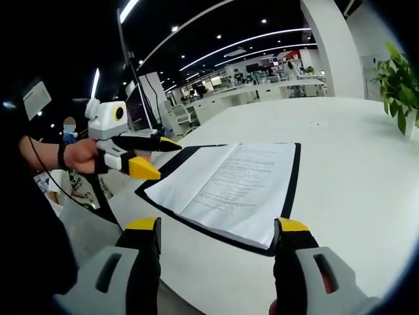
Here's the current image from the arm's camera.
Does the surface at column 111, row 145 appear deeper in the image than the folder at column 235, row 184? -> no
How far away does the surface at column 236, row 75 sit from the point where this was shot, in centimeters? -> 486.5 centimeters
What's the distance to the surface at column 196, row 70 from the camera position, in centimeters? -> 501.4 centimeters
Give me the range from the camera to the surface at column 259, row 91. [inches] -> 82.8 inches
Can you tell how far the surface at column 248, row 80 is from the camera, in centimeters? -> 485.0 centimeters
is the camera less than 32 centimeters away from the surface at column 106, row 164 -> yes
